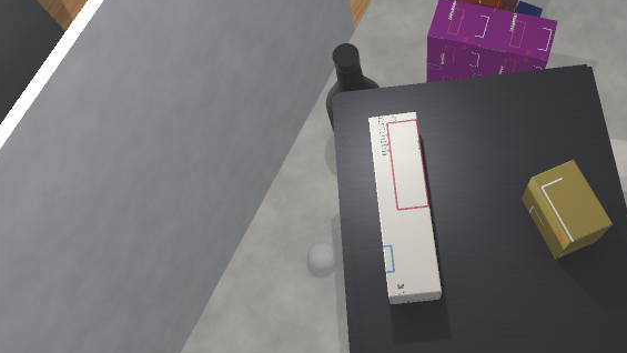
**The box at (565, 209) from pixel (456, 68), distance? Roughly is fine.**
38 centimeters.

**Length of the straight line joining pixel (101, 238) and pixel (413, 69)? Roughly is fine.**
58 centimeters.

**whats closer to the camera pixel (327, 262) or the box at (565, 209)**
The box at (565, 209).

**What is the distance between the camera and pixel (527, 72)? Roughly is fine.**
65 centimeters.

